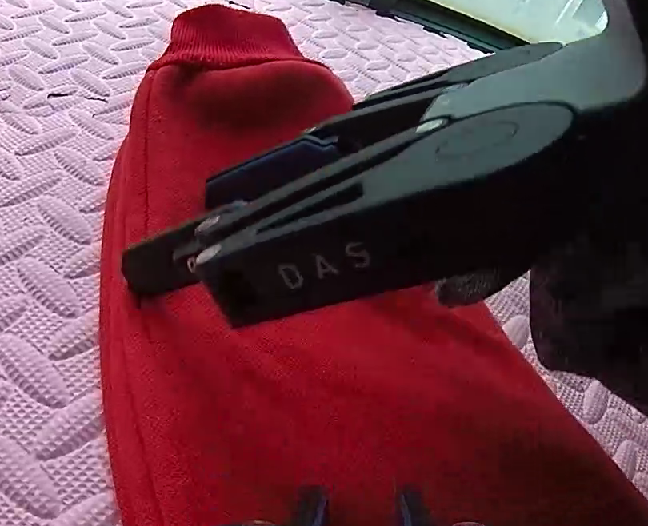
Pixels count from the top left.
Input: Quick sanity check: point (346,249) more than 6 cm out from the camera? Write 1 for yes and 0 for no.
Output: 1
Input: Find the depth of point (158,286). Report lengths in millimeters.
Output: 188 mm
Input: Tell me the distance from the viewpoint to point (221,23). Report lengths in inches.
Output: 11 in
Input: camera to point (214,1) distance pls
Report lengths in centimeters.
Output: 45 cm
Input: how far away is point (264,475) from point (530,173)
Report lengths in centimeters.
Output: 11 cm
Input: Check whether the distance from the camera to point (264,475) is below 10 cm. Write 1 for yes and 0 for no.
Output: 0
